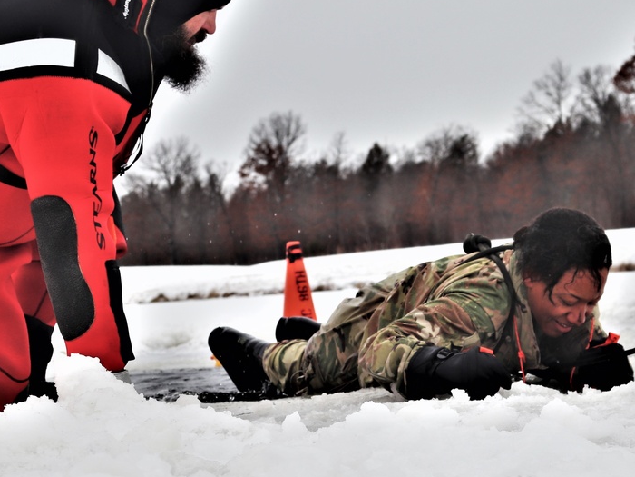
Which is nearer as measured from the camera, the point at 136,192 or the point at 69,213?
the point at 69,213

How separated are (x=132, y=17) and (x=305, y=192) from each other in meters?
9.32

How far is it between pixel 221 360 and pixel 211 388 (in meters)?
0.23

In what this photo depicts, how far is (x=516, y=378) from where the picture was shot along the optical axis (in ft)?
8.56

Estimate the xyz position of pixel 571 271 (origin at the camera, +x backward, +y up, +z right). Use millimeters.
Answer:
(-2374, -107, 830)

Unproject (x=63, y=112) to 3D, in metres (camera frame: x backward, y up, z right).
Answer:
(-1.65, 0.28, -0.57)

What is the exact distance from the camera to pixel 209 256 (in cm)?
627

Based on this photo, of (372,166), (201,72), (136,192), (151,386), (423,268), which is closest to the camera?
(201,72)

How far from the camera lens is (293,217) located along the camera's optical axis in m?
10.6

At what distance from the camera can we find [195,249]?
6.13 meters

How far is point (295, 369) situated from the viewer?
2943 millimetres

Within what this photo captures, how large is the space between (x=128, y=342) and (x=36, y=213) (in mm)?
382

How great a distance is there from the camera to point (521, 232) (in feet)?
8.34

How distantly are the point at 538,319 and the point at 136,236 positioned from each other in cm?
609

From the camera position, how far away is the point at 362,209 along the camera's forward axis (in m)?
13.1

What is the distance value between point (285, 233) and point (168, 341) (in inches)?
131

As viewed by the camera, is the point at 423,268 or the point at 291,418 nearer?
the point at 291,418

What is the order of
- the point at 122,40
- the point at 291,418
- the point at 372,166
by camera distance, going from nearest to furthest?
1. the point at 291,418
2. the point at 122,40
3. the point at 372,166

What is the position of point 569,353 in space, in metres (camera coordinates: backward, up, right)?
(-2.58, -0.41, 0.90)

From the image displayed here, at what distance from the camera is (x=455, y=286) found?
244 cm

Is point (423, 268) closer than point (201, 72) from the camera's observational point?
No

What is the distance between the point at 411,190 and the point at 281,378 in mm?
11971

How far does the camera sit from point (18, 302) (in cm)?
239
